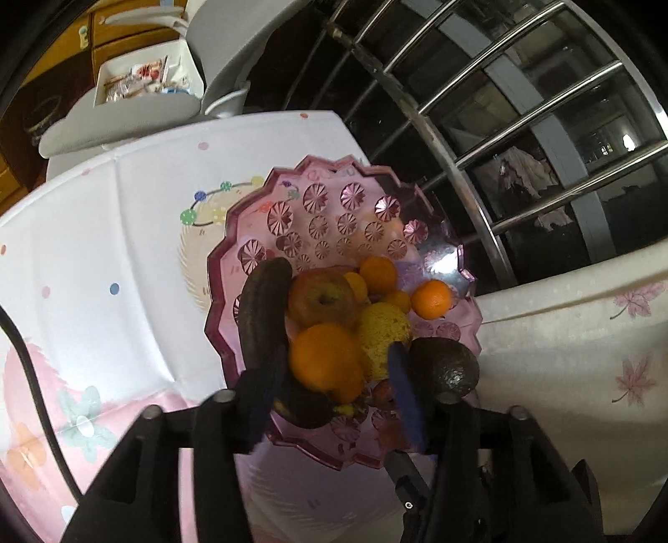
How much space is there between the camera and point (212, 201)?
230 millimetres

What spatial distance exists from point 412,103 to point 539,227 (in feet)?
0.973

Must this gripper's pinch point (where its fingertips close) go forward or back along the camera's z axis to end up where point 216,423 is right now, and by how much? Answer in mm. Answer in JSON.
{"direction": "back", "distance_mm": 70}

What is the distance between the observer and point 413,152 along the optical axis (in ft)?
1.327

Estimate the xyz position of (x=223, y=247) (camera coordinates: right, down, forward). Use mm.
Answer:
(-72, -24, 157)

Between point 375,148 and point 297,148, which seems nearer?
point 297,148

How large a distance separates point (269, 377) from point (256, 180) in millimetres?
231

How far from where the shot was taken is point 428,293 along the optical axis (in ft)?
0.813

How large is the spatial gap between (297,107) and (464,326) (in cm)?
68.7

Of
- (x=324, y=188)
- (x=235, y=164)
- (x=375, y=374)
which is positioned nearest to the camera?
(x=375, y=374)

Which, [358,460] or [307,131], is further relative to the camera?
[307,131]

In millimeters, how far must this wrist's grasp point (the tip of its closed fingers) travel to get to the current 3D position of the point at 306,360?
34

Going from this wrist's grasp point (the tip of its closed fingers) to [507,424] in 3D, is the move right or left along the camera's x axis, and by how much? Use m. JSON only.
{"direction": "right", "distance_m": 0.057}

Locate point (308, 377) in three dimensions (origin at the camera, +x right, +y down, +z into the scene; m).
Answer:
(-0.015, 0.060, 0.156)

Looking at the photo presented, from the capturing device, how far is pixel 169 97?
213mm

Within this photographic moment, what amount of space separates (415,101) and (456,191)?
0.599 feet

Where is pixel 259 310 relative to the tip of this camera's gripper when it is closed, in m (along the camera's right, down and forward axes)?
(-0.047, -0.017, 0.029)

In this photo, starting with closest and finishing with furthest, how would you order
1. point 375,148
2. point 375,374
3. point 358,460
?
point 358,460
point 375,374
point 375,148

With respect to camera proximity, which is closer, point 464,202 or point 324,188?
point 324,188

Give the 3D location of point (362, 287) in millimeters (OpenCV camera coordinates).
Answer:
(28, 4, 244)

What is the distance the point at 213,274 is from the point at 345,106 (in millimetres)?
514

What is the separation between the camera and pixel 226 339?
14.7cm

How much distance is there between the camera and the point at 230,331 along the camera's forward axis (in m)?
0.151

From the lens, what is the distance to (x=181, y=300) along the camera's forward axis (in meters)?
0.197

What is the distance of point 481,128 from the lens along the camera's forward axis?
294mm

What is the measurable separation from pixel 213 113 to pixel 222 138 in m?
0.159

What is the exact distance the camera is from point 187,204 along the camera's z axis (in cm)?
21.7
